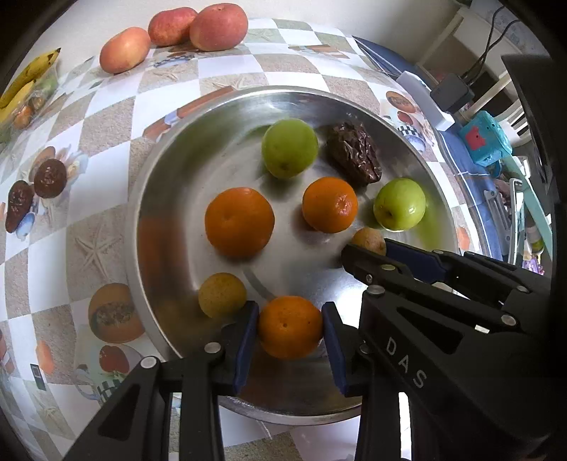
Which of the surface at (175,110) and the small orange at (290,327) is at the greater distance from the camera?
A. the small orange at (290,327) B. the surface at (175,110)

B

Depth reading at the surface at (372,342)?
A. 3.9 inches B. 1.9 inches C. 5.6 inches D. 2.7 inches

D

Measure the straight-line distance from the small orange at (290,327) to the surface at (175,110).
A. 38.8 inches B. 22.5 inches C. 7.6 inches D. 13.0 inches

C

which one is more distant the surface at (282,350) or the surface at (398,137)
A. the surface at (282,350) B. the surface at (398,137)

B

which of the surface at (397,91) and the surface at (367,152) does the camera see from farther away
A. the surface at (397,91) B. the surface at (367,152)

A

What is the distance between the camera and the surface at (285,105)?
A. 3.0 inches B. 11.0 inches C. 5.7 inches

C

Distance of the surface at (367,152) relative to the surface at (282,350)?
A. 4.1 inches B. 8.6 inches C. 12.5 inches D. 5.9 inches

D

